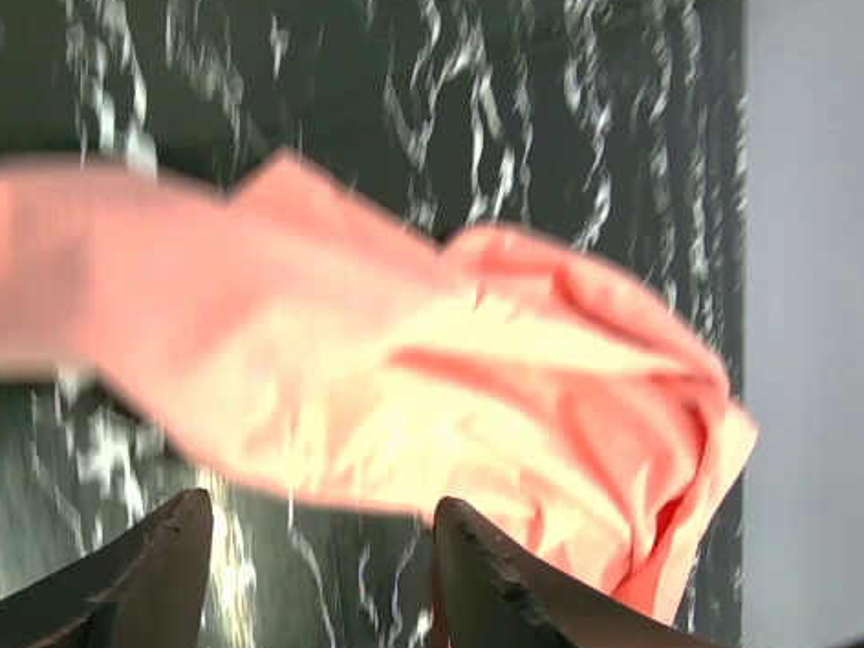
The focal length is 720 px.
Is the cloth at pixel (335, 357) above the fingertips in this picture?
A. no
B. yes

B.

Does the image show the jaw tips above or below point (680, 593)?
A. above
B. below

A.

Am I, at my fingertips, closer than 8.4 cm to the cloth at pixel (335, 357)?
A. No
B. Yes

A.

